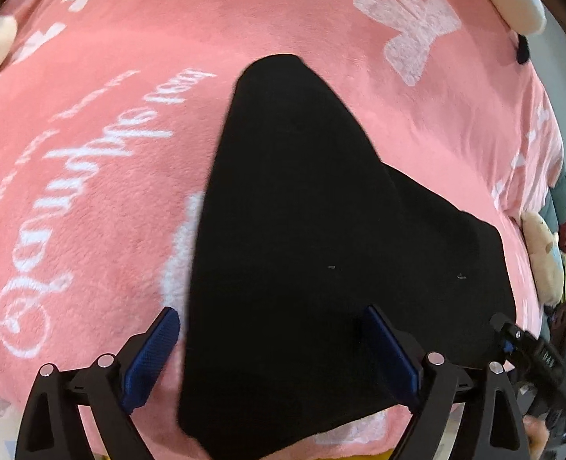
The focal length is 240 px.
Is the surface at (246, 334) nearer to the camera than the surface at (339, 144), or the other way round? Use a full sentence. Of the two, the surface at (339, 144) and the surface at (246, 334), the one nearest the camera is the surface at (246, 334).
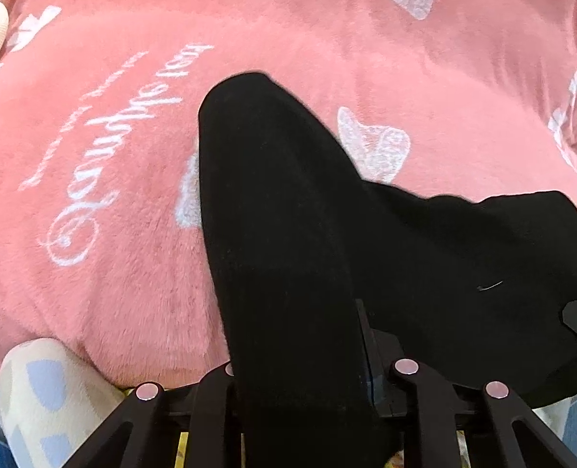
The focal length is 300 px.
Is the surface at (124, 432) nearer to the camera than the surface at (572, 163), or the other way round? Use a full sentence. Of the two, the surface at (572, 163) and the surface at (124, 432), the one nearest the camera is the surface at (124, 432).
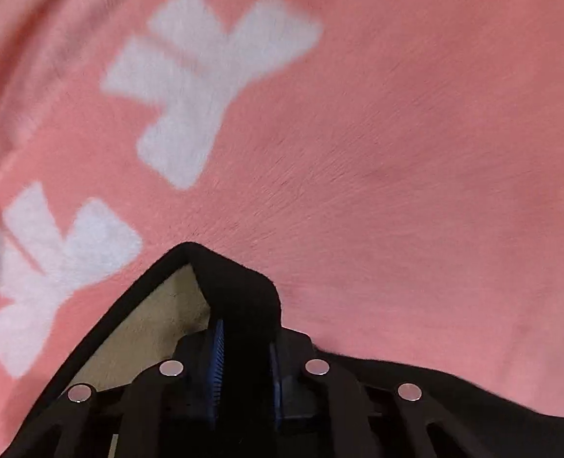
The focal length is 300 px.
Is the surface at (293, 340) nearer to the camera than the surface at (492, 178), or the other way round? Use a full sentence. Of the two, the surface at (492, 178) and the surface at (293, 340), the one nearest the camera is the surface at (293, 340).
